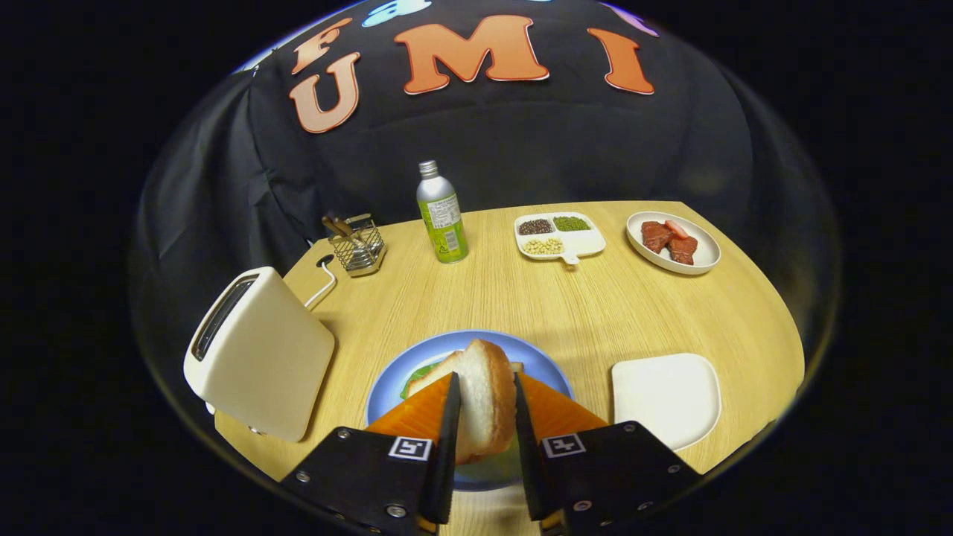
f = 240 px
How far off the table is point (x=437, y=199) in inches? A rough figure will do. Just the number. 5
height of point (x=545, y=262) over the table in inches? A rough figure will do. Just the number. 0
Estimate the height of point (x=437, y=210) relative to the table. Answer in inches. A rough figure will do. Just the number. 5
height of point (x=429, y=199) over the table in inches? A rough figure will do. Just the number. 6
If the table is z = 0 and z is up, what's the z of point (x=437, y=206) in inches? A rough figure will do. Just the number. 5
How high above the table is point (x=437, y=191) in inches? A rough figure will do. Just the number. 6
